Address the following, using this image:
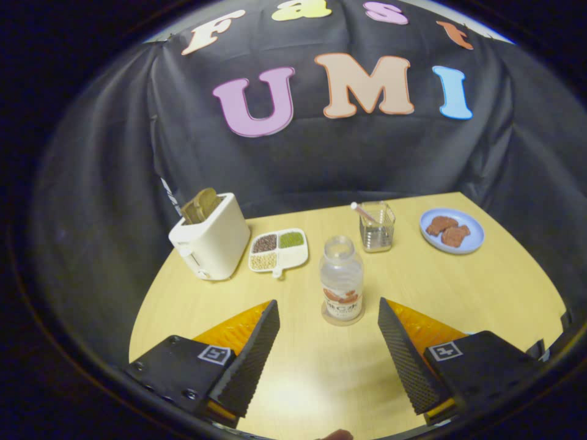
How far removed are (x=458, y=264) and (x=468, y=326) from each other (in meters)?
0.18

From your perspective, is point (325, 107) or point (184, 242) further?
point (325, 107)

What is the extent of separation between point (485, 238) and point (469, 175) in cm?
43.8

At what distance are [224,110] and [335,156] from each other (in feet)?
1.57

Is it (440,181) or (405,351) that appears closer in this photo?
(405,351)

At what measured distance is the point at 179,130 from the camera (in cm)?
66.9

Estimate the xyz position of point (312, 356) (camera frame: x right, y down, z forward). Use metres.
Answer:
(0.018, 0.260, 0.260)

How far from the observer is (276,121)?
632mm

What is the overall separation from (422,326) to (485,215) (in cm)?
68.7

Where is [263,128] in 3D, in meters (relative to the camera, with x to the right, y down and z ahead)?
(-0.122, -0.377, 0.650)

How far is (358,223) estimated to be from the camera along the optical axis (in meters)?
0.57

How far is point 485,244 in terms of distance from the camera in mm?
352

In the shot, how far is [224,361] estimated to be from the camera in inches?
2.41

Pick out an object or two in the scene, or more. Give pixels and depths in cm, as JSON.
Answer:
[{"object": "coaster", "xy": [343, 323], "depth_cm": 30.5}, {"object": "bottle", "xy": [341, 280], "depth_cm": 24.1}, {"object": "toaster", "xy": [211, 241], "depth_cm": 41.5}, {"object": "plate", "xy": [471, 244], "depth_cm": 36.4}, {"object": "cup", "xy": [377, 227], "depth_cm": 41.8}]

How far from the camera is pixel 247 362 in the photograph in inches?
2.82

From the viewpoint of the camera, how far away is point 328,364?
0.786 feet

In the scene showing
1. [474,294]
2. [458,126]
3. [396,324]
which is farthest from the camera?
[458,126]

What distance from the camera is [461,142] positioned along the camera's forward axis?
0.54 meters
